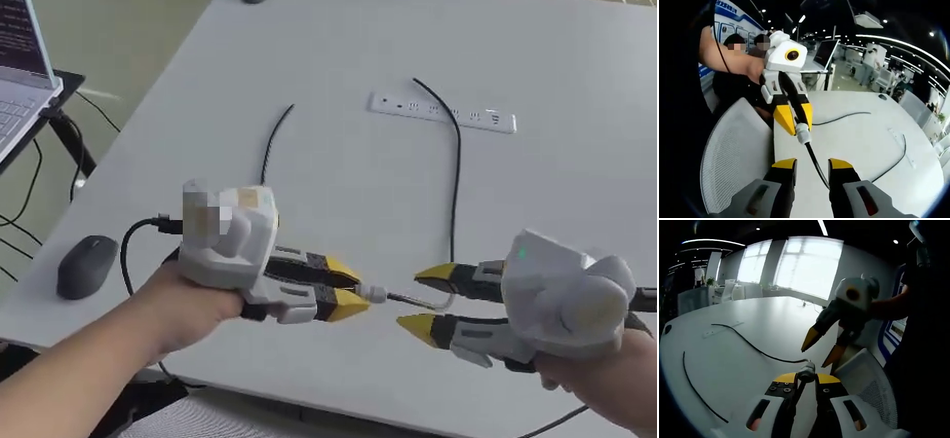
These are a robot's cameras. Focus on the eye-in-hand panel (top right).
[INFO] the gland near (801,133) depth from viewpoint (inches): 4.8
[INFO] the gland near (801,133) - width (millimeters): 17
